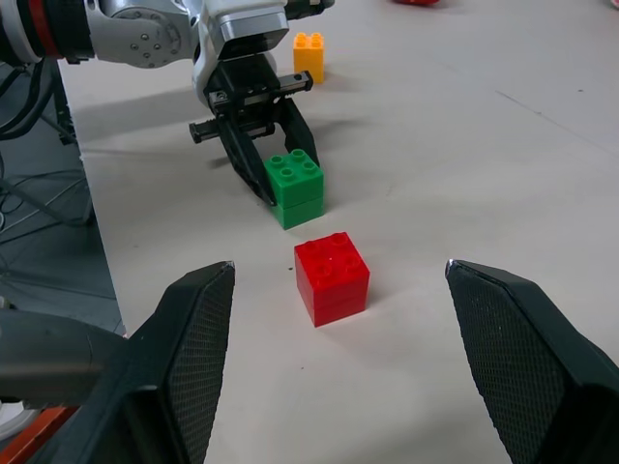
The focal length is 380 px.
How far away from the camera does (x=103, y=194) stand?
29.6 centimetres

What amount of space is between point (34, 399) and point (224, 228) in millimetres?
325

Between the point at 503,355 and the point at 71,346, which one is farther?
the point at 71,346

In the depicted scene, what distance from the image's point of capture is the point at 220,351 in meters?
0.087

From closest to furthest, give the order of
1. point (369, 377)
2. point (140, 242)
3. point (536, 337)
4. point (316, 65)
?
point (536, 337)
point (369, 377)
point (140, 242)
point (316, 65)

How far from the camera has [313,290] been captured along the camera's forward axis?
0.629ft

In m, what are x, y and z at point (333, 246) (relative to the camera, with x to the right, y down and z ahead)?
(0.016, 0.008, 0.206)

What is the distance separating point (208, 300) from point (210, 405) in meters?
0.022

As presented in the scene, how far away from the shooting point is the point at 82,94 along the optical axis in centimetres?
40.3

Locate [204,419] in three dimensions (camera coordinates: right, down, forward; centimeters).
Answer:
(-1.9, 3.6, 7.4)

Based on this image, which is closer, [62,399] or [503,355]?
[503,355]

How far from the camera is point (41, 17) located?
0.260 meters

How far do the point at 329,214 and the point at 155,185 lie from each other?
0.141 meters

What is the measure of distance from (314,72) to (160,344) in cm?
38.9

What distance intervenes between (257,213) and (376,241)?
88 millimetres

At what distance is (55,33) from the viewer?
26.8 centimetres

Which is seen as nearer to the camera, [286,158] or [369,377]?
[369,377]

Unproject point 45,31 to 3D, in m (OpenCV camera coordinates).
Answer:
(-0.179, -0.139, 0.265)

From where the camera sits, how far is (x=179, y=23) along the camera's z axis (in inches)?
10.93

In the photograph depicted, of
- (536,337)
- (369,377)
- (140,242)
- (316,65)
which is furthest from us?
(316,65)

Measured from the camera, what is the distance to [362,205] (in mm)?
288

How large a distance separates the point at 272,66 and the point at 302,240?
0.124m

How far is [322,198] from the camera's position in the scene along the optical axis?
10.56 inches
